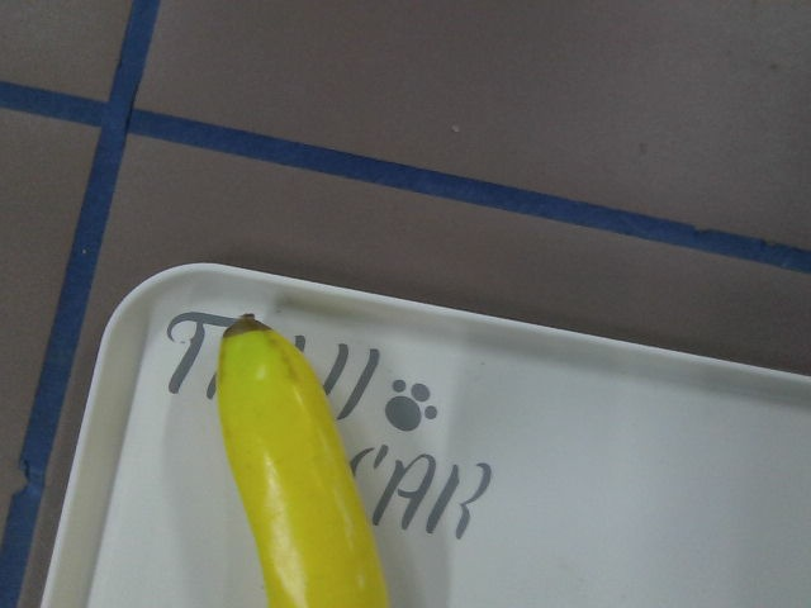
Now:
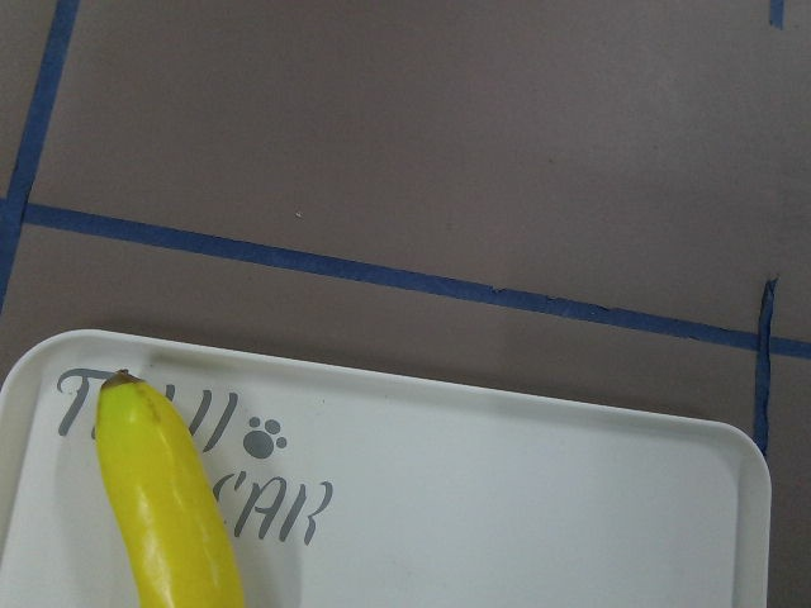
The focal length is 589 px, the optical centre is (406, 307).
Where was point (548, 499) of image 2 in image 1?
[760, 501]
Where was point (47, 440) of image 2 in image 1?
[155, 397]
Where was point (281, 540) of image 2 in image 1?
[429, 531]
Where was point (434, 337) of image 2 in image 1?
[619, 289]
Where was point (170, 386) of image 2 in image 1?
[299, 338]
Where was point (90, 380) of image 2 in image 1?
[206, 327]
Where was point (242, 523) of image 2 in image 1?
[382, 509]
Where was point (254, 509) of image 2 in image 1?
[396, 493]
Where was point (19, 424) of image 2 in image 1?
[124, 375]
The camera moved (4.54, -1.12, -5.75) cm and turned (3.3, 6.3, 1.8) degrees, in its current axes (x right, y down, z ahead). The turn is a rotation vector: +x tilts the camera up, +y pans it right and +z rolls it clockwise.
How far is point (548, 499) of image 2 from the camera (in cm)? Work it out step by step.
Same point in image 1: (760, 501)
Lens distortion: small
With the camera's turn undone = (760, 501) rotated by (-3.3, -6.3, -1.8) degrees = (689, 517)
Parallax in x = 689 − 548 = 141 px
Pixels from centre = 689 − 406 = 283 px
Depth = (focal length × move right − pixels from centre × move ahead) / parallax = (589 × 4.54 − 283 × (-5.75)) / 141 = (2674.06 − (-1627.25)) / 141 = 4301.31 / 141 = 30.5 cm
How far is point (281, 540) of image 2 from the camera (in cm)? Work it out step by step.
Same point in image 1: (429, 531)
Lens distortion: small
With the camera's turn undone = (429, 531) rotated by (-3.3, -6.3, -1.8) degrees = (372, 571)
Parallax in x = 372 − 281 = 91 px
Pixels from centre = 372 − 406 = -34 px
Depth = (focal length × move right − pixels from centre × move ahead) / parallax = (589 × 4.54 − (-34) × (-5.75)) / 91 = (2674.06 − 195.5) / 91 = 2478.56 / 91 = 27.2 cm
